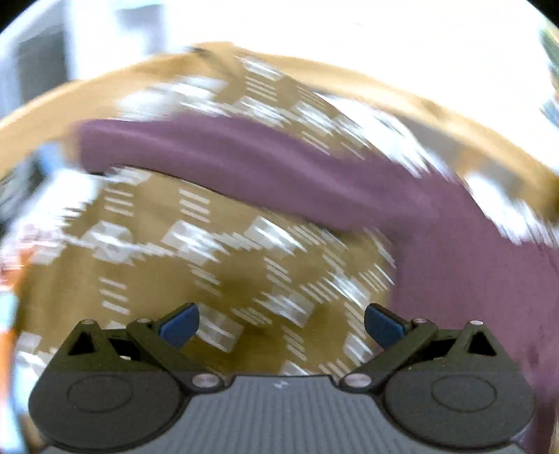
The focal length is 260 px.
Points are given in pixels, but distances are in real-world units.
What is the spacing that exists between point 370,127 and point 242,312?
345 mm

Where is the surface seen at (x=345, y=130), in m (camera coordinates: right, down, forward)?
(0.086, -0.154, 0.323)

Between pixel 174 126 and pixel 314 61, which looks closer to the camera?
pixel 174 126

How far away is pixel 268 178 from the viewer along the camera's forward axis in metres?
0.237

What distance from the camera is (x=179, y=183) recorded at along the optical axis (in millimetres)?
209

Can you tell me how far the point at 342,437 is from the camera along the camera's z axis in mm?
40

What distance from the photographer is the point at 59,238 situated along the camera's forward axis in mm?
127

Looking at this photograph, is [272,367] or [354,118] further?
[354,118]

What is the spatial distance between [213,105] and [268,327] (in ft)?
0.747

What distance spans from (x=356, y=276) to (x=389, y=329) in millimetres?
165

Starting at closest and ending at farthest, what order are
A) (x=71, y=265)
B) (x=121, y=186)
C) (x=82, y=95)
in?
(x=71, y=265) < (x=121, y=186) < (x=82, y=95)

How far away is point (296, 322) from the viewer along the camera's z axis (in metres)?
0.220

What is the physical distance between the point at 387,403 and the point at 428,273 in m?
0.272

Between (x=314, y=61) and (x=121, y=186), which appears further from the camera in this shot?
(x=314, y=61)

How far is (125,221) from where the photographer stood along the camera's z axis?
6.66 inches

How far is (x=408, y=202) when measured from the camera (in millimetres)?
301

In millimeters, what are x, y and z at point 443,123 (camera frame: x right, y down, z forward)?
(292, -217, 365)

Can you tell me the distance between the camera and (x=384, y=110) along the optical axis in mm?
395

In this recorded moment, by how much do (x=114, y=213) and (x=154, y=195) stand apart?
4.0 cm

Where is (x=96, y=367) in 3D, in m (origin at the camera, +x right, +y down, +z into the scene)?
(-0.053, 0.035, 0.053)

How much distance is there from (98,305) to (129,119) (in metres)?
0.236

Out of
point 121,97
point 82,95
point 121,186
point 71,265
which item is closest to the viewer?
point 71,265

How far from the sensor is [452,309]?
0.248 m
